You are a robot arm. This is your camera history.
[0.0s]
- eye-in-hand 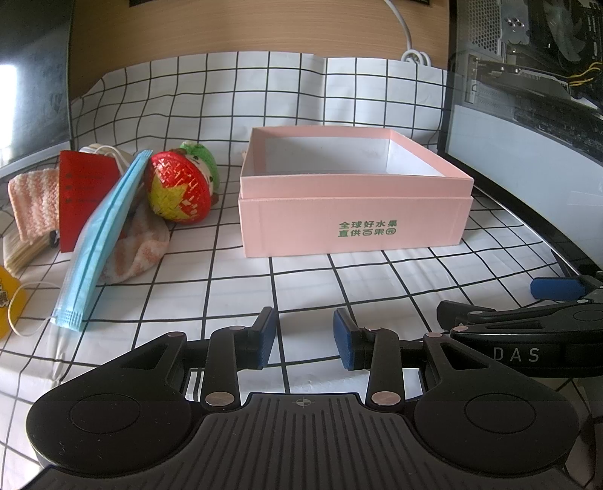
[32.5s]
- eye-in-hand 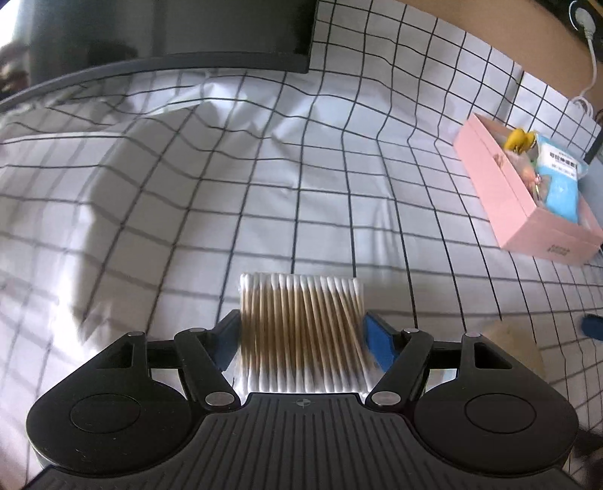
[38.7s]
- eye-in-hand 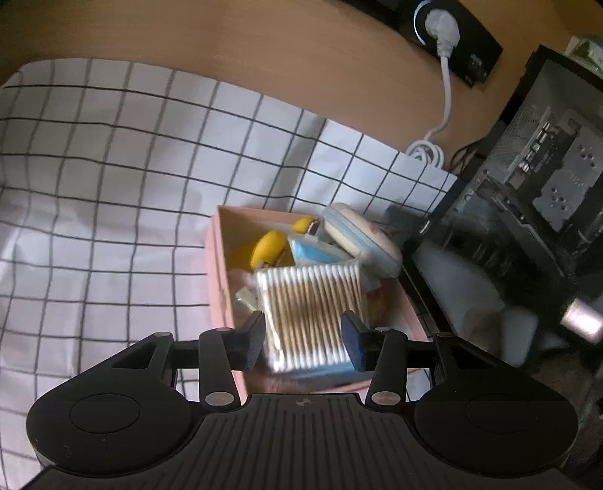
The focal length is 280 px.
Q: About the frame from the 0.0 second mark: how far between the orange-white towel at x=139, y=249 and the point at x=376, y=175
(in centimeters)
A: 19.6
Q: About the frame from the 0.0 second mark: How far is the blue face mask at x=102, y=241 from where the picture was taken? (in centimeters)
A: 17.0
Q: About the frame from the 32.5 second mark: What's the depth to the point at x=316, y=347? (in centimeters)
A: 13.1
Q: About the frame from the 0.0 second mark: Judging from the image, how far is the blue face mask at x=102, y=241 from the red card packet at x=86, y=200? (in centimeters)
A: 6.6
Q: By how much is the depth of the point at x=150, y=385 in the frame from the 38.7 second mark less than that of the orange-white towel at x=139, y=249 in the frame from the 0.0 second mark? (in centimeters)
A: 14.3
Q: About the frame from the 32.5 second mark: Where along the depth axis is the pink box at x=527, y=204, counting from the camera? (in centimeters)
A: 21.3
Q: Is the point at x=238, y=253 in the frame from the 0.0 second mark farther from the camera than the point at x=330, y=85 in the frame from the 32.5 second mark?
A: No.
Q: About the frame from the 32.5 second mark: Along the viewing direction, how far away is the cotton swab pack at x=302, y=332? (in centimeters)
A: 13.6
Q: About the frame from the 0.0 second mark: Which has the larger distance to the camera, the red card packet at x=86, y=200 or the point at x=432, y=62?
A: point at x=432, y=62
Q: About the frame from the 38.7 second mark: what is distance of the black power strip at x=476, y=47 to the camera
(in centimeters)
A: 24.0
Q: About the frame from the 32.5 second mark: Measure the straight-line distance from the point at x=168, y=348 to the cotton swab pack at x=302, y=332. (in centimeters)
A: 7.0
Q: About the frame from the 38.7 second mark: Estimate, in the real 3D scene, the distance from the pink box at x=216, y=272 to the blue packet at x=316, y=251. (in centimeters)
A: 9.5
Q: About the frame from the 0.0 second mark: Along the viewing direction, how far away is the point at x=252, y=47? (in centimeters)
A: 33.6
